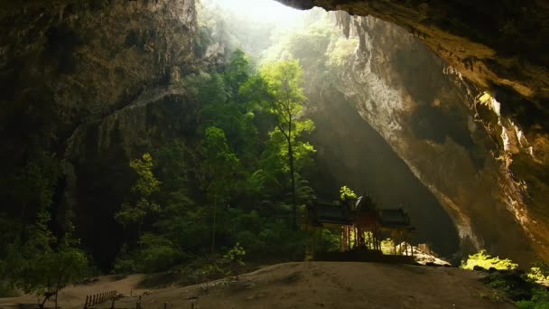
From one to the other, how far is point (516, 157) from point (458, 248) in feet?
60.1

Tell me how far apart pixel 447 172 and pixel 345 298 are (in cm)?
1684

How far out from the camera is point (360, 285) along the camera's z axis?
11727 millimetres

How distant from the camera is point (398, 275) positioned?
12961 millimetres

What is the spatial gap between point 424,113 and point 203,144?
1474 cm

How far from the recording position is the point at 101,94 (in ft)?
85.7

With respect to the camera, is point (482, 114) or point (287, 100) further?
point (287, 100)

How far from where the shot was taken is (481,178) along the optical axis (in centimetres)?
2228

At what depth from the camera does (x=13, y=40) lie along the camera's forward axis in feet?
48.8

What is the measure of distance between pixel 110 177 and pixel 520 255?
1006 inches

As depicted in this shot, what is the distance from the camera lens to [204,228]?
21359 mm

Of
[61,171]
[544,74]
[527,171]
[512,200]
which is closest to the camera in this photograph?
[544,74]

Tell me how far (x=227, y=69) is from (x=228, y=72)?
2.02 metres

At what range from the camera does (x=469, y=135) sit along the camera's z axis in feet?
76.2

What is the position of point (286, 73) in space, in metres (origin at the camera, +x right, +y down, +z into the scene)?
(0.85, -5.61, 26.59)

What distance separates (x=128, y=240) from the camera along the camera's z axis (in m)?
24.3

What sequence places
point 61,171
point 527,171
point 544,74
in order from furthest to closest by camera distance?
point 61,171, point 527,171, point 544,74

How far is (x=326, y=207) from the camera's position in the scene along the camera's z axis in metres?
17.3

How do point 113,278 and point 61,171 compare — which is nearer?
point 113,278

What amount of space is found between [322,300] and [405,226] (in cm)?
832

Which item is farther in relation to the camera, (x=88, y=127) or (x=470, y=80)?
(x=88, y=127)

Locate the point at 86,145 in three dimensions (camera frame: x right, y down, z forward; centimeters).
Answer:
(-1232, -62, 2508)

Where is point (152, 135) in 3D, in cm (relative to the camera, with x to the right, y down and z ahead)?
(-892, -135, 2792)
